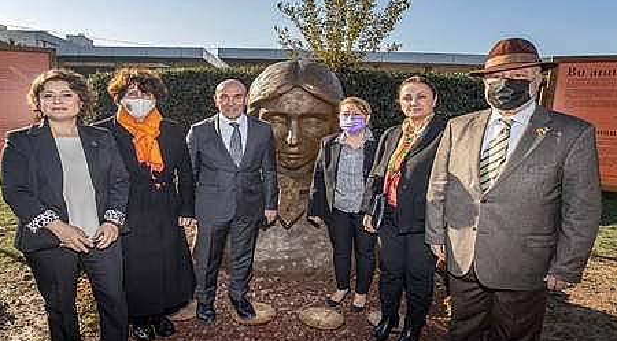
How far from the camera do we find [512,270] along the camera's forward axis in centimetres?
229

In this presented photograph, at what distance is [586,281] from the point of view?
5153mm

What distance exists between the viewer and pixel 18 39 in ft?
153

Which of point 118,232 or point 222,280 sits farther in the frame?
point 222,280

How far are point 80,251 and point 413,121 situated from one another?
2340mm

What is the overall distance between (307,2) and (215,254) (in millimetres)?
7019

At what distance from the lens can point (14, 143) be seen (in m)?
2.16

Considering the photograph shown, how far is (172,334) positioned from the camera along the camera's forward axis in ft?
10.5

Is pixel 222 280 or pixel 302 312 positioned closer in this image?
pixel 302 312

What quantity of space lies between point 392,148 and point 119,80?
204 cm

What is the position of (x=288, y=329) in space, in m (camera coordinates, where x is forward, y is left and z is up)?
(3.38, 0.17, -1.29)

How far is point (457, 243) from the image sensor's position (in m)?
2.48

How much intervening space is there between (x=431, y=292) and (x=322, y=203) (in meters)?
1.12

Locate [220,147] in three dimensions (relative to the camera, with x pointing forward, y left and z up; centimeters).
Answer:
(321, 70, 18)

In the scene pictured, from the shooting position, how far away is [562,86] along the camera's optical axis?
5.79m

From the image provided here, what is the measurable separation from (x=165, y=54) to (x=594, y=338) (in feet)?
61.4

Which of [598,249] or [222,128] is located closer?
[222,128]

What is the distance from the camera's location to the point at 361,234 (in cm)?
353

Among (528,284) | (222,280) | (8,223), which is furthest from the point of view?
(8,223)

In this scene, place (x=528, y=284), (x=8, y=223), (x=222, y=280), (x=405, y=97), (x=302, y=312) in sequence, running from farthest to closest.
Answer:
(x=8, y=223) → (x=222, y=280) → (x=302, y=312) → (x=405, y=97) → (x=528, y=284)

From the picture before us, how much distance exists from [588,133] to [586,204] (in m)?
0.35

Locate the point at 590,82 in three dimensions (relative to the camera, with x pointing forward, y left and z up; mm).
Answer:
(5647, -3524, 1113)

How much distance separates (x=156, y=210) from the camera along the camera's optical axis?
2974 mm
